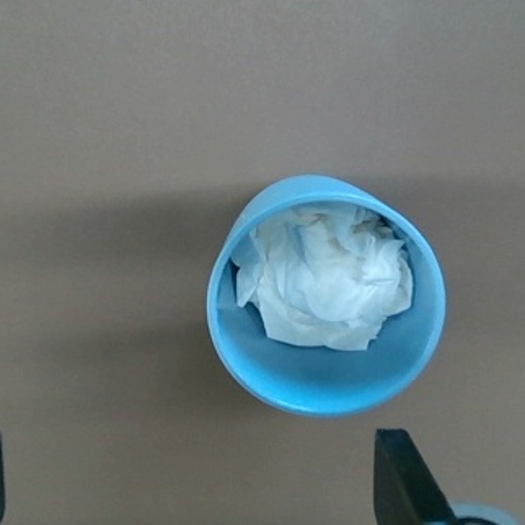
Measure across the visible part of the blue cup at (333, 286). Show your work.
Physical span ≈ 7.8 cm
Edges: (275, 405), (377, 199)
Span in pixels = √((377 − 275)² + (405 − 199)²) = 230 px
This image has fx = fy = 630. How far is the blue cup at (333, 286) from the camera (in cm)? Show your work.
Distance = focal length × physical span ÷ span in pixels = 630 × 7.8 ÷ 230 = 21.4 cm
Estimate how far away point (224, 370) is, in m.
0.32
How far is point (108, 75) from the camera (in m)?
0.30
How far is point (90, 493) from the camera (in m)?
0.34
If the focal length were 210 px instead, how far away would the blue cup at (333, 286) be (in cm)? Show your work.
Distance = focal length × physical span ÷ span in pixels = 210 × 7.8 ÷ 230 = 7.1 cm
